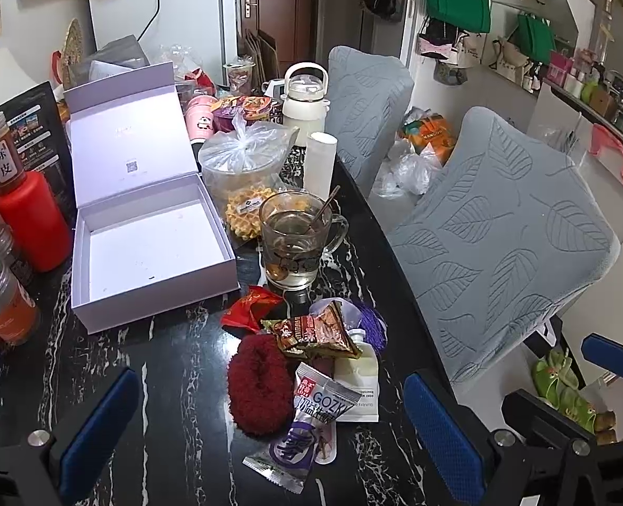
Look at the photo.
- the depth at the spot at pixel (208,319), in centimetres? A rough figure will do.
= 38
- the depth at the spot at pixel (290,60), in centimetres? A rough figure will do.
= 354
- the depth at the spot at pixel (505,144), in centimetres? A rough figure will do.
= 54
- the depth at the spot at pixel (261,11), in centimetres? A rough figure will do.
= 298
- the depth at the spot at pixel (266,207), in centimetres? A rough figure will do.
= 39
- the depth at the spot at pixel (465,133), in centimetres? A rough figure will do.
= 61
